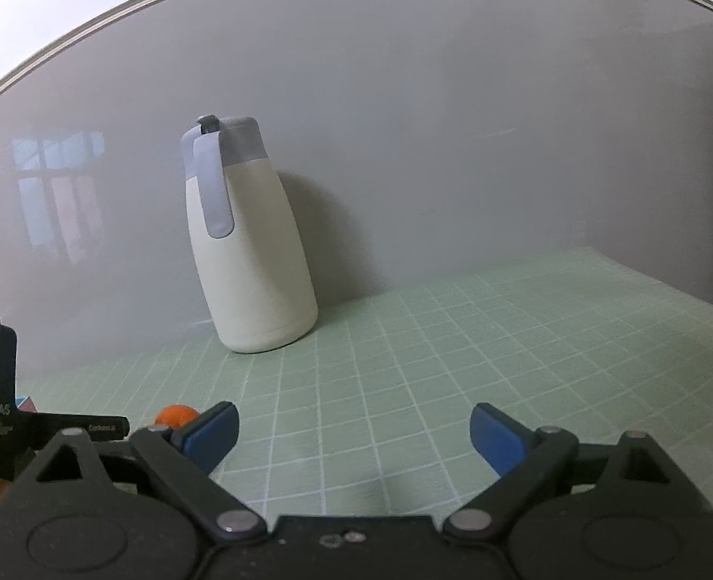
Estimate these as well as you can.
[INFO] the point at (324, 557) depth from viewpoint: 47 millimeters
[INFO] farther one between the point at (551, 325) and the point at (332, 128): the point at (332, 128)
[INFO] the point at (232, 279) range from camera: 413 millimeters
